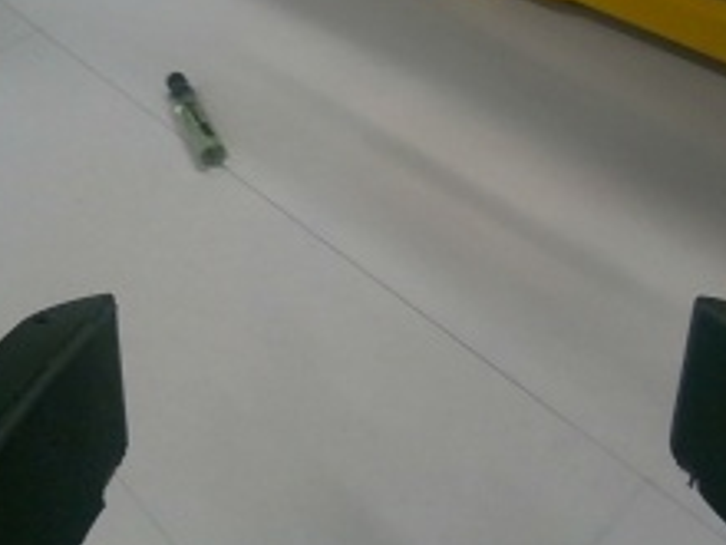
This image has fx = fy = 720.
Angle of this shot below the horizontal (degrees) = 51°
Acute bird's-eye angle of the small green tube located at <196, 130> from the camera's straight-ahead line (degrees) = 23°
